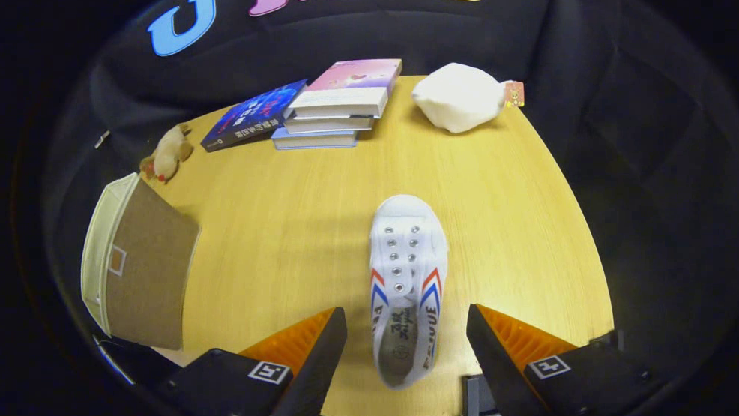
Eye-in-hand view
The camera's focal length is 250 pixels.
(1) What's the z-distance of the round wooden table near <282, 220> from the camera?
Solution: Approximately 35.8 centimeters.
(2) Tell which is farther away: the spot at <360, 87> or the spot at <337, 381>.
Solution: The spot at <360, 87>.
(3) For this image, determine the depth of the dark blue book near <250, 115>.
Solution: Approximately 46.6 centimeters.
